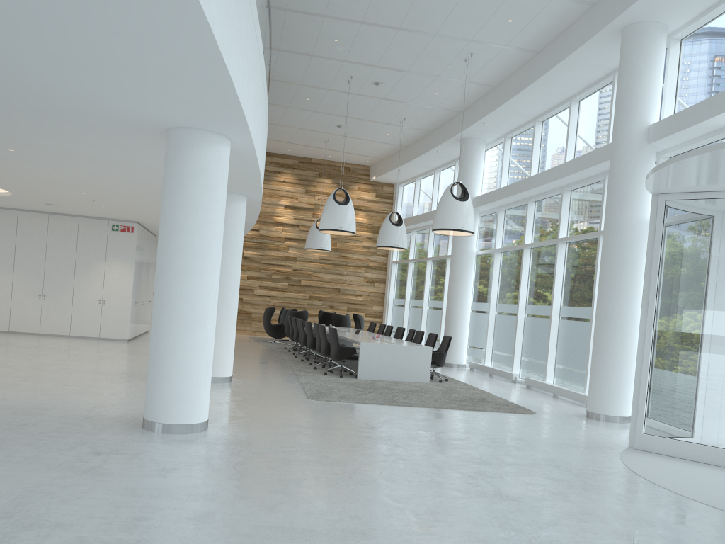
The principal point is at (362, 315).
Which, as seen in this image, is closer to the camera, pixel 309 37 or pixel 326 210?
pixel 309 37

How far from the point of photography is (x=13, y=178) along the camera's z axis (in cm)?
1065

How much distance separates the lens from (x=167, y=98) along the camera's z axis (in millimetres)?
5421

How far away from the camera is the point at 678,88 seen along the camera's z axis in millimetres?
9863

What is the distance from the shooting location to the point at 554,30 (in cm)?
1135

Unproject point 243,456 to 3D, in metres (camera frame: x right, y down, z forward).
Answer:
(-1.08, 1.29, 5.74)

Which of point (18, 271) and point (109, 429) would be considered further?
point (18, 271)

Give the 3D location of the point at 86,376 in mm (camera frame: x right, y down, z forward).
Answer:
(-4272, 941, 9700)

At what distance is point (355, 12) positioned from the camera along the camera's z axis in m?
11.3

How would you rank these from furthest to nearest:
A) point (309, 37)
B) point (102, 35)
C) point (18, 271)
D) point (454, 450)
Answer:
1. point (18, 271)
2. point (309, 37)
3. point (454, 450)
4. point (102, 35)

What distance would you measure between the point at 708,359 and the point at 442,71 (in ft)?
29.6

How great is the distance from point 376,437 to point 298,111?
12.8 metres

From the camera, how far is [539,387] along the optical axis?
1289 centimetres

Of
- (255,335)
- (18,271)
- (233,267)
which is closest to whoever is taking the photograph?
(233,267)

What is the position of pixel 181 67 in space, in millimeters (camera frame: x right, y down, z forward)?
(-1333, -1825, 4625)

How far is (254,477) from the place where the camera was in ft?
16.8

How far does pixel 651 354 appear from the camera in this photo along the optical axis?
25.0 feet

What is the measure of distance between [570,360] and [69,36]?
10.7m

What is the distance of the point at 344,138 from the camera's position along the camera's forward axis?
65.7 feet

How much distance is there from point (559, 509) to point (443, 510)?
39.1 inches

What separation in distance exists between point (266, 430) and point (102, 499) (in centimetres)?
275

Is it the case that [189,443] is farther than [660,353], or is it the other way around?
[660,353]

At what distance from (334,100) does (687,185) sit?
11.1 m
